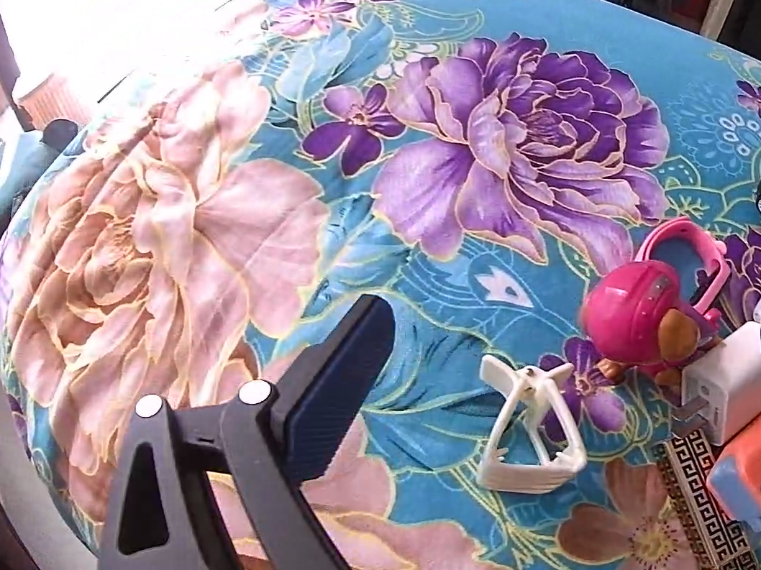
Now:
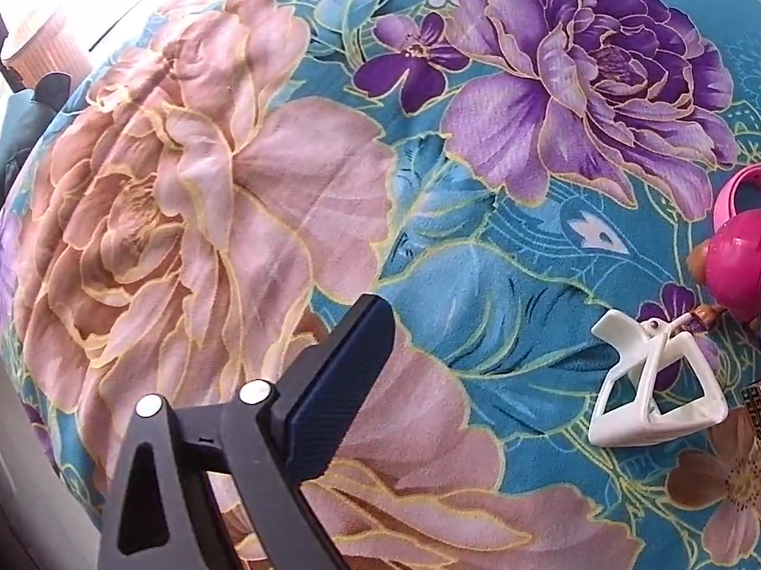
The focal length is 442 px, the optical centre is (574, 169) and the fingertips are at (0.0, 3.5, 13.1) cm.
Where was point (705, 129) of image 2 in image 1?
[632, 186]
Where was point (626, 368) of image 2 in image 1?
[510, 414]
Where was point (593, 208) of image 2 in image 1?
[502, 264]
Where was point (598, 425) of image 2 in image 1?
[484, 467]
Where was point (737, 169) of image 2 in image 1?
[660, 224]
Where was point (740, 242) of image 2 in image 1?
[619, 292]
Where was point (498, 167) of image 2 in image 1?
[416, 225]
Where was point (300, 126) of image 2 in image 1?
[253, 184]
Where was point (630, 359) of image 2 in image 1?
[510, 404]
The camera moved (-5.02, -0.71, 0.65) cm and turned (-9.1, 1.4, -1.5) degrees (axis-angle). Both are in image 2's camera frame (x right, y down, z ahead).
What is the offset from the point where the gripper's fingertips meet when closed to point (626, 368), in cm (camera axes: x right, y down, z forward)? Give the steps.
In image 1: (510, 414)
Lens distortion: too large to triangulate
Depth ≈ 15.1 cm
Right of the camera ≈ 1.9 cm
Down from the camera ≈ 7.3 cm
Offset = (right, down, depth) - fingertips = (1.9, 7.3, 15.1) - (0.0, 3.5, 13.1) = (1.9, 3.8, 2.0) cm
If I closed now, would that point be between the fingertips? no
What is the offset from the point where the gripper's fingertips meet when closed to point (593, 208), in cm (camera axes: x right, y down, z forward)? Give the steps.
In image 1: (502, 264)
Lens distortion: small
Without the rotation = (502, 264) rotated by (9.1, -1.4, 1.5) degrees = (491, 191)
Shift in x = 491 - 593 = -102 px
Pixels from centre = 491 - 574 = -83 px
Depth = (focal length · move right - pixels from centre · move ahead) / shift = (442 · (-5.02) - (-83) · 0.65) / (-102) = (-2218.84 - (-53.95)) / (-102) = -2164.89 / (-102) = 21.2 cm
Right of the camera = (x - centre x) · depth / focal length = (593 - 574) · 21.2 / 442 = 0.9 cm
Down from the camera = (y - centre y) · depth / focal length = (208 - 169) · 21.2 / 442 = 1.9 cm
Offset = (right, down, depth) - fingertips = (0.9, 1.9, 21.2) - (0.0, 3.5, 13.1) = (0.9, -1.6, 8.1) cm
If I closed now, would that point be between the fingertips? no
